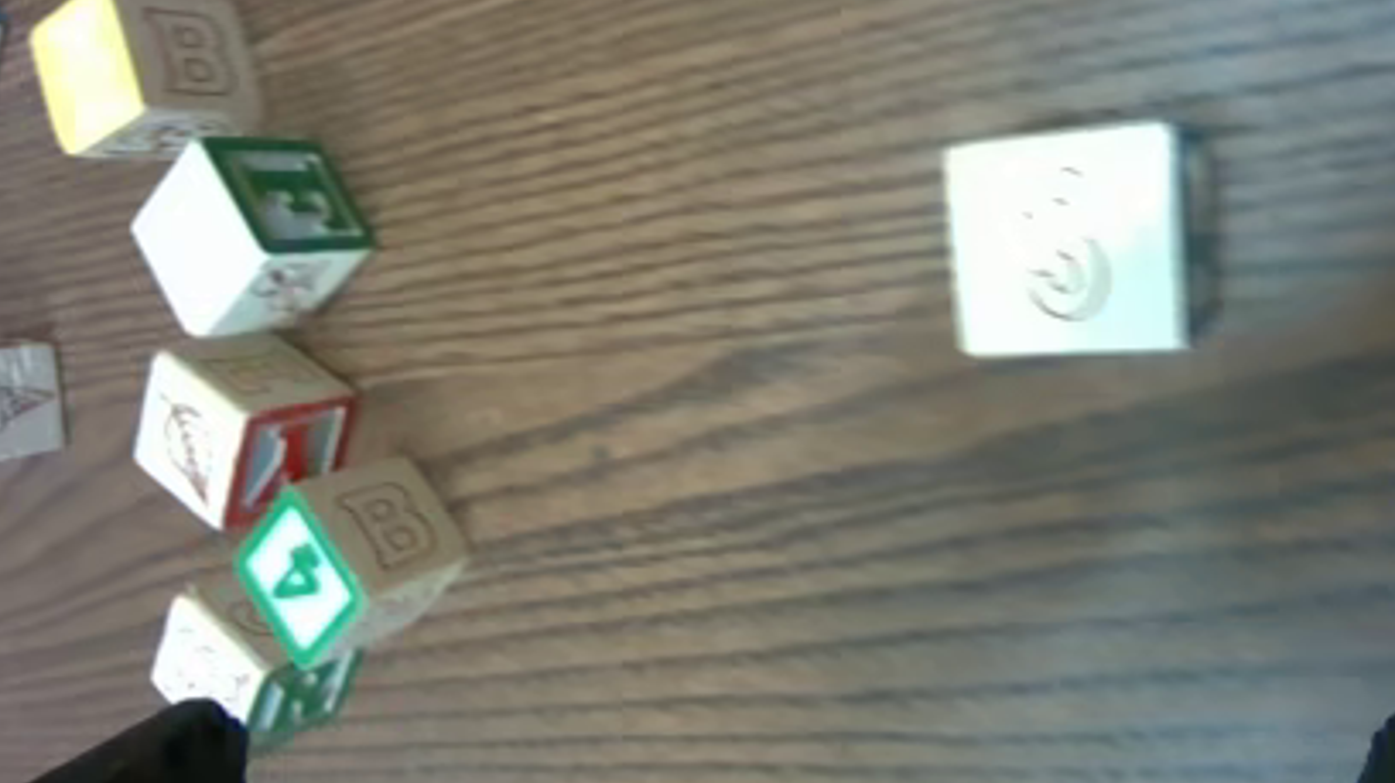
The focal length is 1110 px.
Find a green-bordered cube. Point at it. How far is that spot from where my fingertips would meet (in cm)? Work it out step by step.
Where the fingertips would meet: at (828, 765), depth ≈ 9.5 cm
Green-bordered cube: at (251, 230), depth ≈ 21.9 cm
Ahead = object depth - fingertip depth = 21.9 - 9.5 = 12.4 cm
Right of the fingertips ≈ -11.5 cm
Down from the fingertips ≈ -6.0 cm
Distance = √(ahead² + right² + down²) = √(12.4² + (-11.5)² + (-6.0)²) = 17.9 cm
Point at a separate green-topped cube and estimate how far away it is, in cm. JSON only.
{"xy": [350, 555], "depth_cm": 22.1}
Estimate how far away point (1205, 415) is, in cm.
16.8
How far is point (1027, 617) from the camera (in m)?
0.186
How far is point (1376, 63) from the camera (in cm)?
15.1
